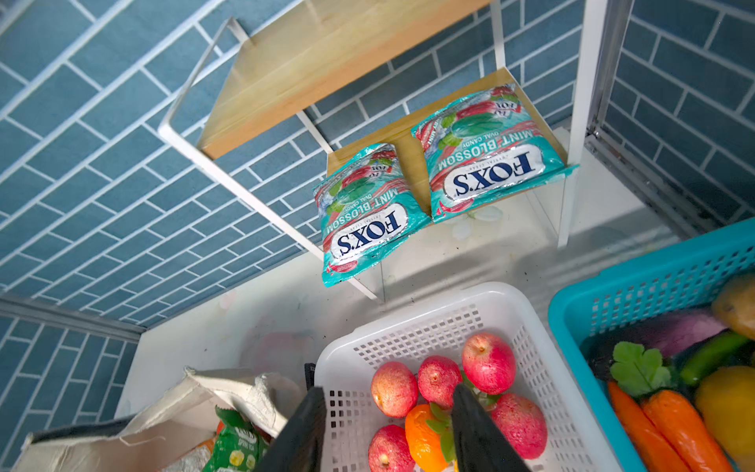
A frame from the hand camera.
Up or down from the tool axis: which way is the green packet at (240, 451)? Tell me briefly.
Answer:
Go down.
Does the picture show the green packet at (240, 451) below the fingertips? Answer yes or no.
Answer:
Yes.
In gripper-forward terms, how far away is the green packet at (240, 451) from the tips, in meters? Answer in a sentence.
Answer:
For the fingertips to be even with the green packet at (240, 451), the arm must advance 0.096 meters.
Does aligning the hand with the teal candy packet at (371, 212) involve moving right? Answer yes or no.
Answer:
no
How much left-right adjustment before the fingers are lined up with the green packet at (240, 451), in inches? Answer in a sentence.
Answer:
Relative to the jaws, the side-to-side position of the green packet at (240, 451) is 5.8 inches to the left.
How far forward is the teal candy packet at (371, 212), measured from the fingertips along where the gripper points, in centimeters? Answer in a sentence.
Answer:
The teal candy packet at (371, 212) lies ahead of the gripper tips, along the gripper axis, by 23.4 centimeters.
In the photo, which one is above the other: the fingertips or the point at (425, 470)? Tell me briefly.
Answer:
In the photo, the fingertips are above the point at (425, 470).
